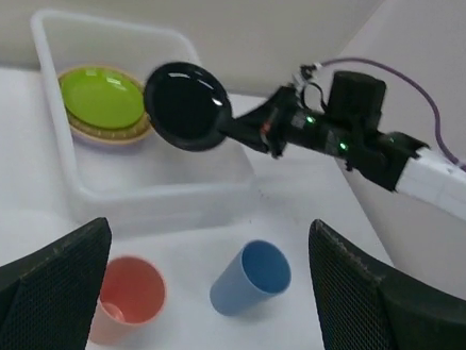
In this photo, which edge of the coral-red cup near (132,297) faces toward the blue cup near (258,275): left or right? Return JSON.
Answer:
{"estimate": "right"}
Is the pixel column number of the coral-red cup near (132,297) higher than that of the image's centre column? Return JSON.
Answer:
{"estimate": "no"}
